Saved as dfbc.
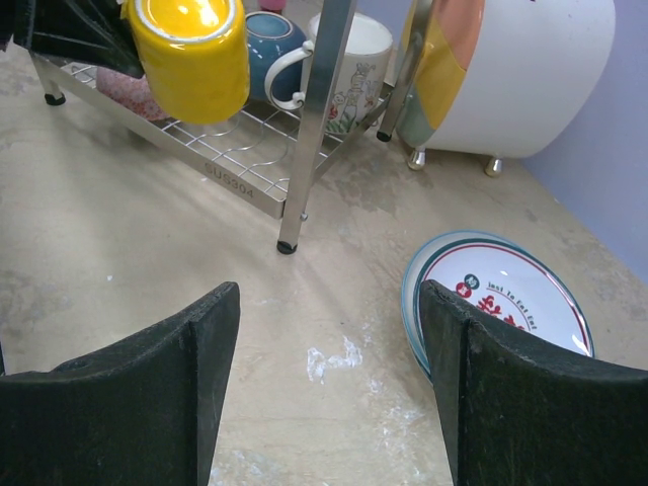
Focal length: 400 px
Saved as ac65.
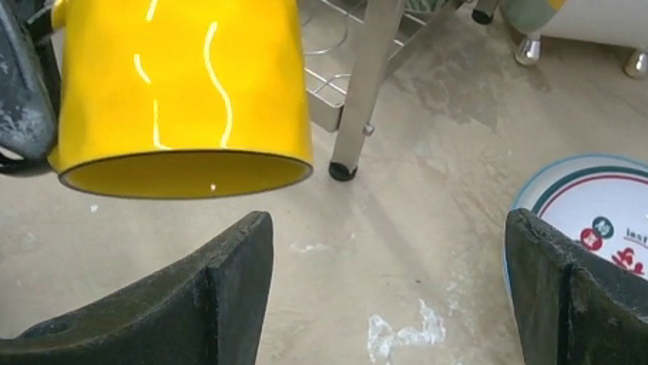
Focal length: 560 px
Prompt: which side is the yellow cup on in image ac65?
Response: left

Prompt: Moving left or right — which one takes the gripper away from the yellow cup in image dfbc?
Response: right

